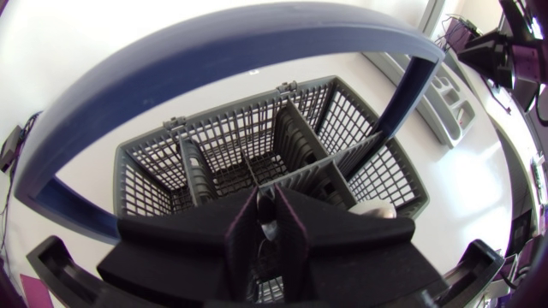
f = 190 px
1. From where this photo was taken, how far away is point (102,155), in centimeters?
25.1
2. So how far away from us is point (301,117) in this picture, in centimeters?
16.1
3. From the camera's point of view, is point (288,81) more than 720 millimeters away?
no
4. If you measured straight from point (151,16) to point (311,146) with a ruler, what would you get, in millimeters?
537
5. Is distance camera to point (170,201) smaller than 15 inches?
yes
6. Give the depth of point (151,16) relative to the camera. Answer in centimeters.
38.3
